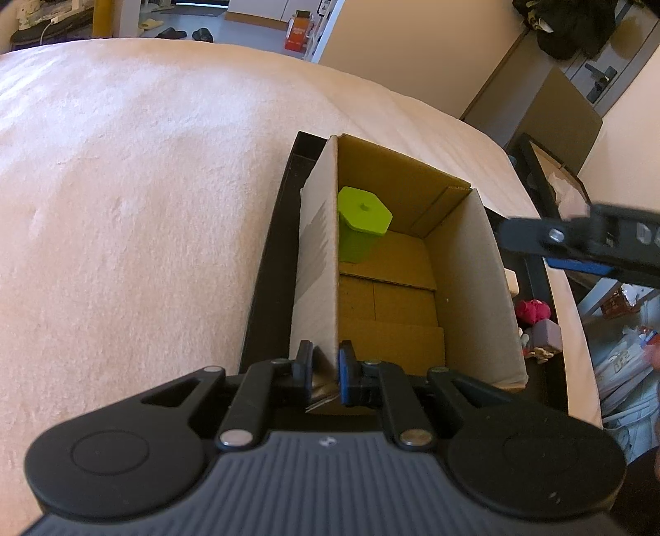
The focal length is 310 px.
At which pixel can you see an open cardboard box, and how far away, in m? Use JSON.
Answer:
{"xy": [470, 288], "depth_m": 0.254}

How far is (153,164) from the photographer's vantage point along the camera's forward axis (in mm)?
285

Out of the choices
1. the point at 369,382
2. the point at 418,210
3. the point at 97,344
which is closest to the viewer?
the point at 369,382

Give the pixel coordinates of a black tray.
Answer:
(268, 264)

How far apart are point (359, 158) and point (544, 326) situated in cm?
31.9

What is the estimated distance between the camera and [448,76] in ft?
4.54

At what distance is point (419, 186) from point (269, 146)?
7.83 inches

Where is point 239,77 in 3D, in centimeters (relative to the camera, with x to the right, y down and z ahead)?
(-15.6, -35.3, 45.3)

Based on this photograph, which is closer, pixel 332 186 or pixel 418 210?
pixel 332 186

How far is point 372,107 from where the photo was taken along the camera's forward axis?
0.54 m

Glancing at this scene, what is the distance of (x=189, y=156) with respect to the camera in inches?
12.16

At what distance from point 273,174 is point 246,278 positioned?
143 mm

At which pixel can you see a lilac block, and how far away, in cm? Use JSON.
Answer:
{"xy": [548, 335], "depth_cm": 31.7}

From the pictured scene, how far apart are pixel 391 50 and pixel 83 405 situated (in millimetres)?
1779

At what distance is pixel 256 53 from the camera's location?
53.4 cm

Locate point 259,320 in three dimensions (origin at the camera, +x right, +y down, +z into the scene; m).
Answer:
(-0.053, 0.036, 0.237)

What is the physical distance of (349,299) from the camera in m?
0.27

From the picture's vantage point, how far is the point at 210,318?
0.23 metres

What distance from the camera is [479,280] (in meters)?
0.24

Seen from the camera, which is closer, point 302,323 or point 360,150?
point 302,323

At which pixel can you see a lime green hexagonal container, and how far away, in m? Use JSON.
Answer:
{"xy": [359, 224], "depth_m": 0.249}
